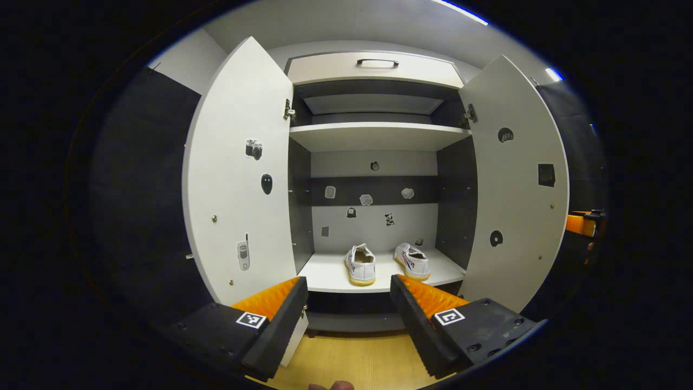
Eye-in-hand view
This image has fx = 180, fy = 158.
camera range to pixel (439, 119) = 51 centimeters
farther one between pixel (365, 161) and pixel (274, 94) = pixel (365, 161)
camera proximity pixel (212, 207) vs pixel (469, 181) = pixel (212, 207)
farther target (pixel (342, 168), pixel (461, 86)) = pixel (342, 168)
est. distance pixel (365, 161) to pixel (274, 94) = 43 centimeters
